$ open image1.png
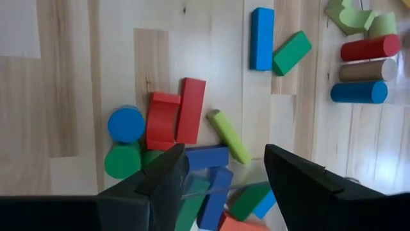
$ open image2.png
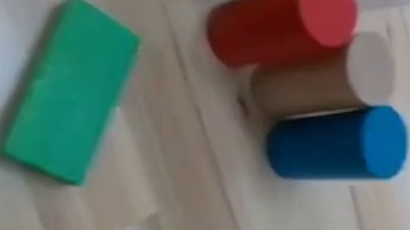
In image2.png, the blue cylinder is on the right.
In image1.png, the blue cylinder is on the left.
